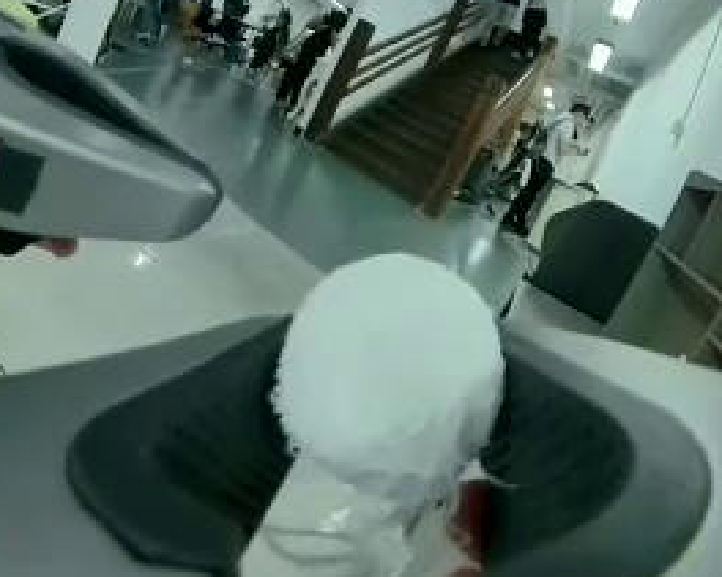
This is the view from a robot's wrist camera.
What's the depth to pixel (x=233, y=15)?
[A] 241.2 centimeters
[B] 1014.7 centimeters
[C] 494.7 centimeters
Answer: [C]
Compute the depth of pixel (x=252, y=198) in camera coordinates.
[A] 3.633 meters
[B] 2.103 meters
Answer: [B]
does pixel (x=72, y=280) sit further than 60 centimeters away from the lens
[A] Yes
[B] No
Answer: [A]
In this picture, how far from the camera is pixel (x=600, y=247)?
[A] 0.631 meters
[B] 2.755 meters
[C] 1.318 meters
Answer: [C]
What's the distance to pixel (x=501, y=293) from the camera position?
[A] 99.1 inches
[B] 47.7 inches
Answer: [A]
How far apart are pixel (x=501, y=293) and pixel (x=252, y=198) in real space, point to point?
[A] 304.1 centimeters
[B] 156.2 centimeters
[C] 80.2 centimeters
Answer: [B]
